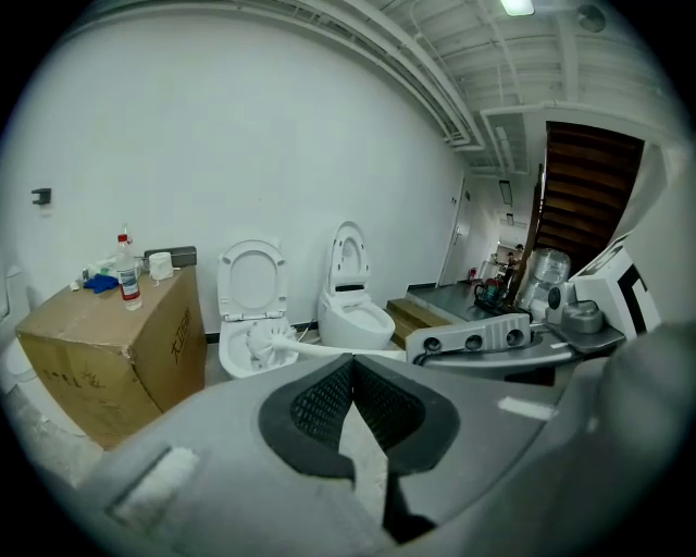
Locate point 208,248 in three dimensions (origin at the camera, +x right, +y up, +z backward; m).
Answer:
(-0.860, 0.165, -0.813)

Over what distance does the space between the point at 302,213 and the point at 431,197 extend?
1692 millimetres

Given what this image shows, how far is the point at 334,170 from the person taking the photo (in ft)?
3.638

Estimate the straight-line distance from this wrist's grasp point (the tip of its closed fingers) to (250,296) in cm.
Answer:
84.4

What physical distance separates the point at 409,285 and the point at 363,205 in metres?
1.318

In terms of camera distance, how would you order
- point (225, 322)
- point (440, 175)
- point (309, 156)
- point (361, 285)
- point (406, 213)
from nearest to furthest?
point (225, 322) < point (309, 156) < point (361, 285) < point (406, 213) < point (440, 175)

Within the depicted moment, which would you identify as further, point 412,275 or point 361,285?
point 412,275

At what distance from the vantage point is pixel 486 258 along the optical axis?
440.2 cm

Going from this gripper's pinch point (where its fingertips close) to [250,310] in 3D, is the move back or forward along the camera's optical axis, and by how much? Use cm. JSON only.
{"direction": "forward", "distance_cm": 67.0}

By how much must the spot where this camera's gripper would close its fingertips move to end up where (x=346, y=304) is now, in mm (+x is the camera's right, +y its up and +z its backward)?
(-31, -156, -1083)

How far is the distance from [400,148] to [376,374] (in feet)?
6.355

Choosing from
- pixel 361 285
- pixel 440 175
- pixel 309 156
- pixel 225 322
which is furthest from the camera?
pixel 440 175

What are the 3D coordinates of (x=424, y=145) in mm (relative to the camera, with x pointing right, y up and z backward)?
(890, 1549, -1546)

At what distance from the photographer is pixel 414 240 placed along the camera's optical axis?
1.937 metres

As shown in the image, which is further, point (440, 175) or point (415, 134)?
point (440, 175)

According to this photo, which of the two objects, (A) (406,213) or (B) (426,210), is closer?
(A) (406,213)

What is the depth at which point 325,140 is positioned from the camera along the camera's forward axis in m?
0.993

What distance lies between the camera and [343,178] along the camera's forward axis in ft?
3.842

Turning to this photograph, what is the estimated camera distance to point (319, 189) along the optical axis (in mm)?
1101

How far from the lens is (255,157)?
31.35 inches

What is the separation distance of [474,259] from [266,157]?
4.786m

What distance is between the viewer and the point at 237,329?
0.714 metres

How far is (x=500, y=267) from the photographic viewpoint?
13.330 ft

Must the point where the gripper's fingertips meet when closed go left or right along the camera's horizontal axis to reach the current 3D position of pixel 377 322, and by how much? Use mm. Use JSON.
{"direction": "right", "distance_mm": 208}

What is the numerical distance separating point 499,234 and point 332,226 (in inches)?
237.94

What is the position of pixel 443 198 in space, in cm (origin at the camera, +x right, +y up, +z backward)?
(134.9, 111.4, -205.7)

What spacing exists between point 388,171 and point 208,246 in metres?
1.588
